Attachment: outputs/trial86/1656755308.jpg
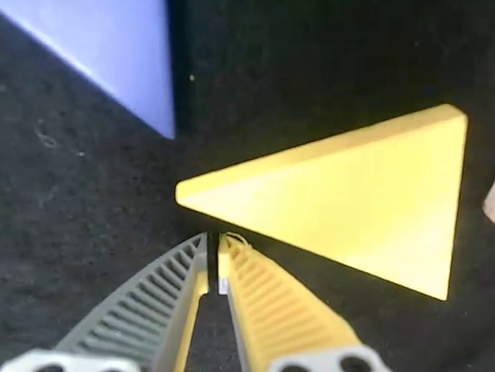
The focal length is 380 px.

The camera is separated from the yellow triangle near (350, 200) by 10.4 cm.
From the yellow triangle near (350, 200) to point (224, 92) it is 4.6 cm.
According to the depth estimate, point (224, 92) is 8.4 cm from the camera.
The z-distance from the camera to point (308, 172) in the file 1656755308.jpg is 9.7 cm.
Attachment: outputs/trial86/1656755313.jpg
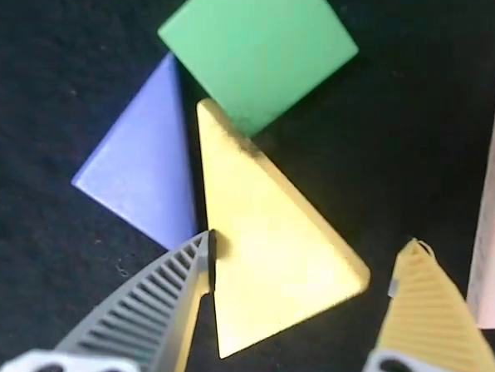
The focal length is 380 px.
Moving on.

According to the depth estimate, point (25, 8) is 9.3 cm from the camera.
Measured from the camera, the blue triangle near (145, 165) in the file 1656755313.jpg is 10.6 cm away.
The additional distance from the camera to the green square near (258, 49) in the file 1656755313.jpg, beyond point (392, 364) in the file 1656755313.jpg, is 2.1 cm.
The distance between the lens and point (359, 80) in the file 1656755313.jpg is 10.4 cm.
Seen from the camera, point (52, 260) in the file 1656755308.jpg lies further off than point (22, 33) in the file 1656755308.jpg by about 3.8 cm.
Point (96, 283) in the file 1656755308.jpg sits 11.6 cm from the camera.
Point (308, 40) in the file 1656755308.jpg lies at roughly 7.9 cm from the camera.
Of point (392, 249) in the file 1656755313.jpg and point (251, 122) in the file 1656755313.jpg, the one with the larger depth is point (392, 249) in the file 1656755313.jpg.
